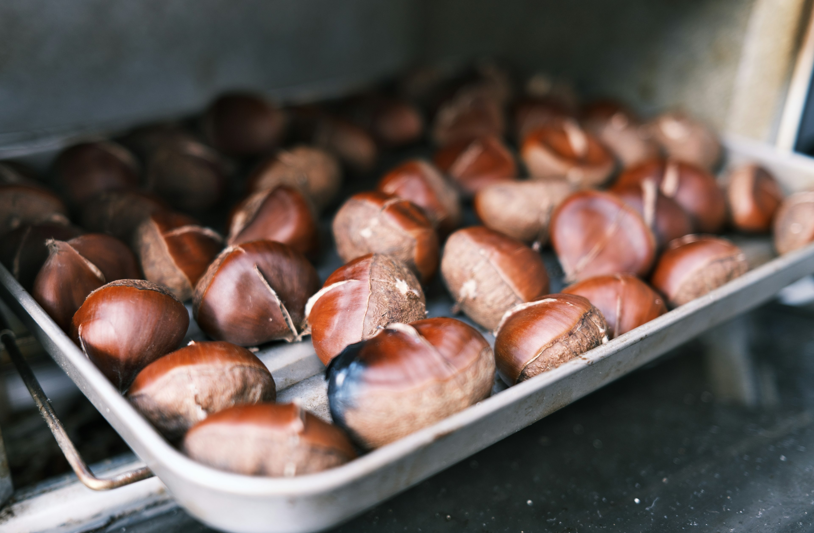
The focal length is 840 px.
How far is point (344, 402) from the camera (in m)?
0.174
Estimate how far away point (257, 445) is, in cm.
15.7
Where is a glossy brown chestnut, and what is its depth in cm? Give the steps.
Pixel: (268, 441)
Endpoints: (185, 438), (352, 446)
Apparent span = sqrt((352 - 185)**2 + (446 - 438)**2) = 167 px
Real span ~ 3.2 cm
Distance = focal length * real span / apparent span = 840 * 3.2 / 167 = 16.1 cm
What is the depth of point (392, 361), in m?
0.175
